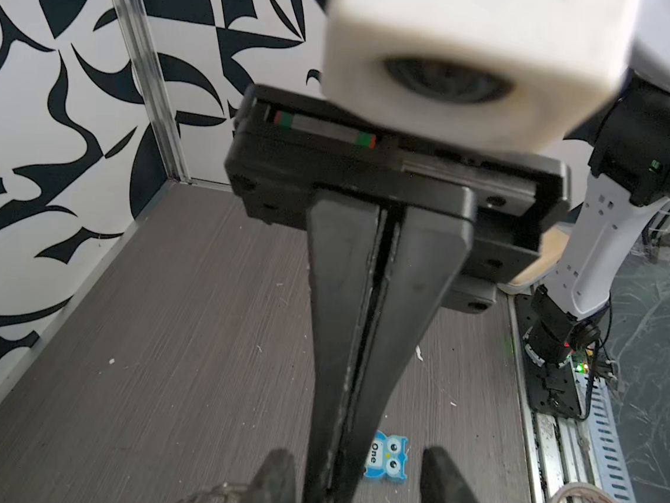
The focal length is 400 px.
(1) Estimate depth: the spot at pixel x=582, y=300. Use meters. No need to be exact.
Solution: 0.48m
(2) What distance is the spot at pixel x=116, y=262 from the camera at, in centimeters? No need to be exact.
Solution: 72cm
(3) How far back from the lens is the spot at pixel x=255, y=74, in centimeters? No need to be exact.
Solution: 74cm
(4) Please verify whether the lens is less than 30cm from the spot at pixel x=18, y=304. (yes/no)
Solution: No
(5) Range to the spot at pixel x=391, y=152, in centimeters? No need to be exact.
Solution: 11cm
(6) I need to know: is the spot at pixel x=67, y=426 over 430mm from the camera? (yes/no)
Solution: Yes
